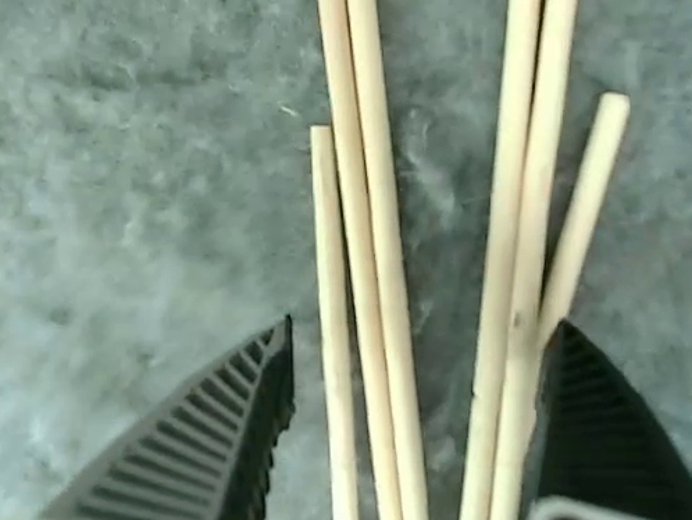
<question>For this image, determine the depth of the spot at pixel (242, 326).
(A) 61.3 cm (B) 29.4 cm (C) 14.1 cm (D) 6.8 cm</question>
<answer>C</answer>
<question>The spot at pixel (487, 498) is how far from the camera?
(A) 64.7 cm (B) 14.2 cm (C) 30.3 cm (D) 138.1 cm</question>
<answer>B</answer>
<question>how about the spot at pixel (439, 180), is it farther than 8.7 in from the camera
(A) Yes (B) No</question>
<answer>B</answer>
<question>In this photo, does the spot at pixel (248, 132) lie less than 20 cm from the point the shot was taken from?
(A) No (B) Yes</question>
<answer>B</answer>
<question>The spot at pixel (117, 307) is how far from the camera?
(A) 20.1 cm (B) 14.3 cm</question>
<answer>B</answer>
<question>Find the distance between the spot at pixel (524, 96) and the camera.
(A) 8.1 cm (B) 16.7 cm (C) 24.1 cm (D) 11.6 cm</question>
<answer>D</answer>
